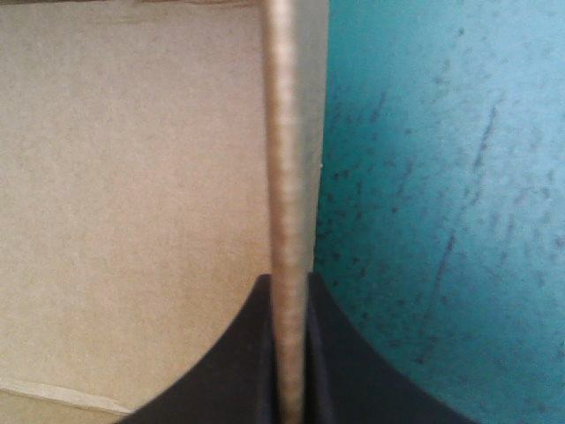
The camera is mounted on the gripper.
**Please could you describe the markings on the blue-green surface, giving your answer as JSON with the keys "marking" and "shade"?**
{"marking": "specks and streaks", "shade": "dark"}

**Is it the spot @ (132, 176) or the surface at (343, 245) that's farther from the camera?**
surface at (343, 245)

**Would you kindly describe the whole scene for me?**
This is a close-up view with a flat beige panel on the left and a blue-green surface on the right. A blurry brown strip runs from top to bottom between them, and a dark, out-of-focus shape spreads out near the bottom.

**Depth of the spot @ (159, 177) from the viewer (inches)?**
6.7

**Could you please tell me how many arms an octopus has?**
An octopus has eight arms.

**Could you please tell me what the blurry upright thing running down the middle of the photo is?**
It looks like a brown rod or edge, but it is too blurred to say exactly what it is.

